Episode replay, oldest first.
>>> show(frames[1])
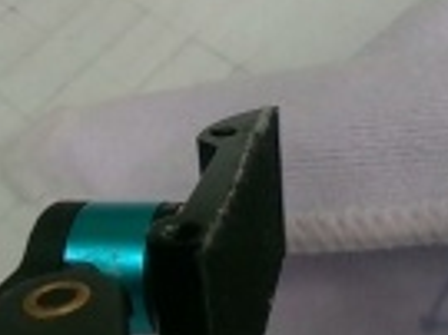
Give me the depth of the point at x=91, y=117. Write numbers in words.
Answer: Twenty centimetres.
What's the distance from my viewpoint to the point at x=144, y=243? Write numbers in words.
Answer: Eight centimetres.
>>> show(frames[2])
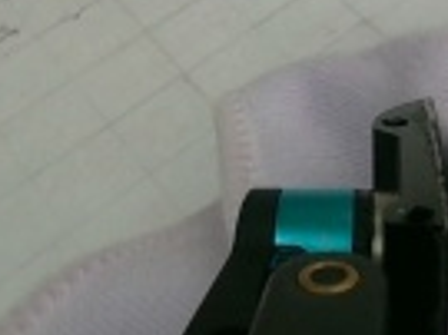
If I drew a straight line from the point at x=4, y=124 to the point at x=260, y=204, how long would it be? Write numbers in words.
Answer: Thirteen centimetres.
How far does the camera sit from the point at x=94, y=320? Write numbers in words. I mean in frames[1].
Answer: Seven centimetres.
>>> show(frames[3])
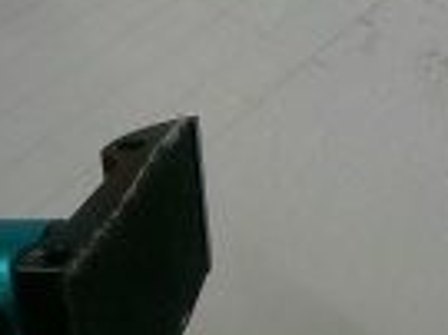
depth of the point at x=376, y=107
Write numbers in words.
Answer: Twenty centimetres.
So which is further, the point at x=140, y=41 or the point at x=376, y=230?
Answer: The point at x=140, y=41.
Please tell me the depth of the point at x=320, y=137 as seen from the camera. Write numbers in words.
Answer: Twenty centimetres.
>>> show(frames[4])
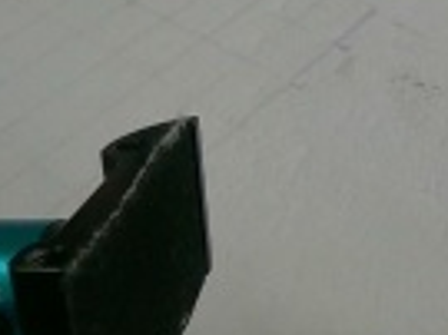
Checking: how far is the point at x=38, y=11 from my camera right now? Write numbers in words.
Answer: Twenty-eight centimetres.
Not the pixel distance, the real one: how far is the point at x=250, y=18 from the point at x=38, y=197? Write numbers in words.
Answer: Ten centimetres.
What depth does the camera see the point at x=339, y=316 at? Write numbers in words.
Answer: Eighteen centimetres.
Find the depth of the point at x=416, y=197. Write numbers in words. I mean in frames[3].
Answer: Eighteen centimetres.
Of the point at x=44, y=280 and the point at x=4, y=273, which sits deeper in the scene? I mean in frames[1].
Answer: The point at x=4, y=273.
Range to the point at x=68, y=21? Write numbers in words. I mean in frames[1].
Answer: Twenty-three centimetres.
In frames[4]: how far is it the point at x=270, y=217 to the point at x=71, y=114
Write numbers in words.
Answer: Eight centimetres.
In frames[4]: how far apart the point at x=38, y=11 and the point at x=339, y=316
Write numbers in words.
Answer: Seventeen centimetres.
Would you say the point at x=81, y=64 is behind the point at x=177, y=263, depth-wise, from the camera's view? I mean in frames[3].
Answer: Yes.
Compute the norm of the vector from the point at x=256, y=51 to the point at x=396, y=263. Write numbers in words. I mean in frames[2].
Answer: Thirteen centimetres.
